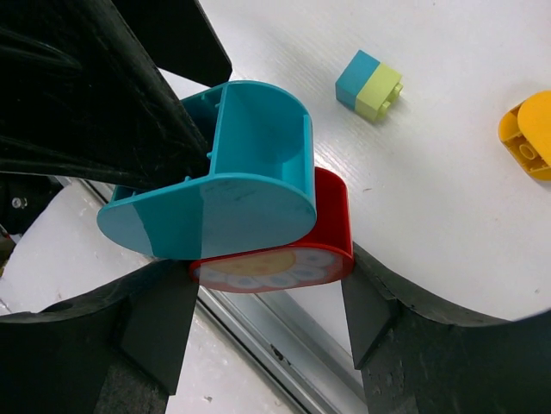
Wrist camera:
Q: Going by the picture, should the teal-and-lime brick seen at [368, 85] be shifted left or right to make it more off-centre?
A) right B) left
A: A
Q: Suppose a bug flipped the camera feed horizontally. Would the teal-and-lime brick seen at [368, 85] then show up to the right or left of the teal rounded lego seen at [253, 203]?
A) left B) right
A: A
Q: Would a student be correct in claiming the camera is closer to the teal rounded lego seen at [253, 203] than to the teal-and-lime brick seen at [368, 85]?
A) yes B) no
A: A
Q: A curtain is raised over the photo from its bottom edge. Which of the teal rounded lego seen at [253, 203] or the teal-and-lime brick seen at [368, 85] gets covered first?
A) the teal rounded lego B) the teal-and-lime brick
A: A
